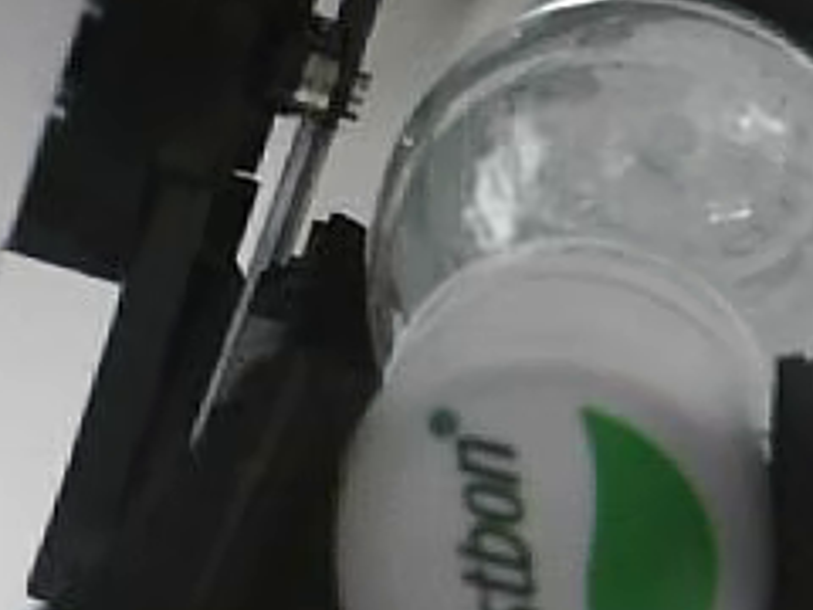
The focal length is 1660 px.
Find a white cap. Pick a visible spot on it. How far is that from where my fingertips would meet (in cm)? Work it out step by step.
Where the fingertips would meet: at (562, 486), depth ≈ 12.1 cm
White cap: at (557, 503), depth ≈ 11.0 cm
Forward = object depth − fingertip depth = 11.0 − 12.1 = -1.1 cm
Right of the fingertips ≈ 0.0 cm
Down from the fingertips ≈ -0.1 cm
Total distance = √(forward² + right² + down²) = √((-1.1)² + 0.0² + (-0.1)²) = 1.1 cm
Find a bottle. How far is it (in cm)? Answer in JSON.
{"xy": [631, 215], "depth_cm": 16.9}
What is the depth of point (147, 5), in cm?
17.5
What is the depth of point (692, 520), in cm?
11.0
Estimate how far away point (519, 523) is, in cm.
11.1
